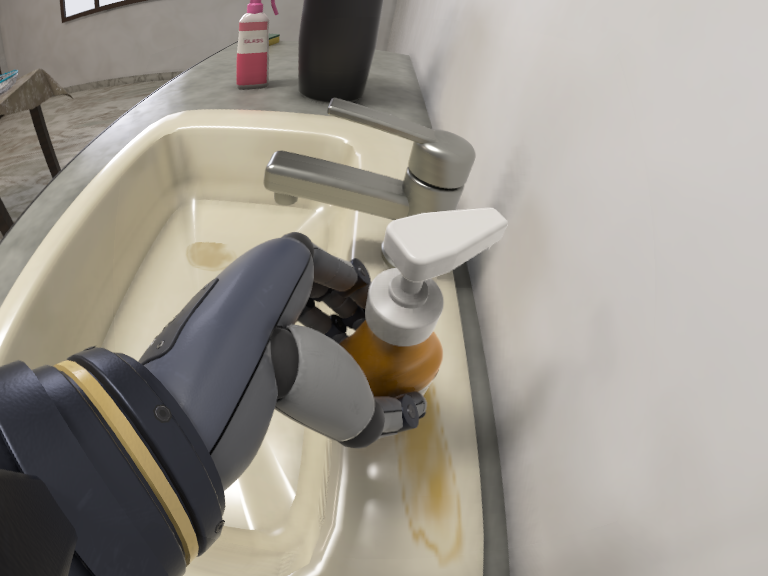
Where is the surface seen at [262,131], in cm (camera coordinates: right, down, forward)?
(-19.6, -25.2, 49.3)

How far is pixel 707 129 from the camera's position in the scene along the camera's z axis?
89 millimetres

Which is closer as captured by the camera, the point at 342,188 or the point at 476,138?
the point at 342,188

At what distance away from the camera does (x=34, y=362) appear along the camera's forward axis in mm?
232

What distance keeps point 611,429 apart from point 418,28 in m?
1.215

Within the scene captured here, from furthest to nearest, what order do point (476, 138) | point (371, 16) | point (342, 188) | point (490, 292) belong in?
point (371, 16) → point (476, 138) → point (490, 292) → point (342, 188)

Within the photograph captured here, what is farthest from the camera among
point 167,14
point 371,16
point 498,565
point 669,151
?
point 167,14

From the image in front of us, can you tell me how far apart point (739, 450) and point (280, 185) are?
1.070ft

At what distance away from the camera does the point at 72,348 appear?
0.300m

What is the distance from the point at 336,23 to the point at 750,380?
675mm

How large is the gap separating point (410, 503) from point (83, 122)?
11.948 feet

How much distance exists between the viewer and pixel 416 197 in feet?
0.907

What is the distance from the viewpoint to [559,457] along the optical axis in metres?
0.173

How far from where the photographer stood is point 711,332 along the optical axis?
0.090m

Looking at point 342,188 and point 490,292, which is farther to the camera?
point 490,292

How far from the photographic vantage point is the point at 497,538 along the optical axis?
199 millimetres

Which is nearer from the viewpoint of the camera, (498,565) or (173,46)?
(498,565)

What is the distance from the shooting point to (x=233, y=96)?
587 mm

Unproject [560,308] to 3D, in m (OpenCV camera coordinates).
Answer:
(0.113, 0.013, 0.200)

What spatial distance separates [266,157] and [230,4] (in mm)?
3193

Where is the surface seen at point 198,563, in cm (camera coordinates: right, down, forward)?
(-13.4, 19.9, 16.7)

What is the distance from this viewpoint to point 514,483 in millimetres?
213

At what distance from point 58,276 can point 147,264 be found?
0.167 meters
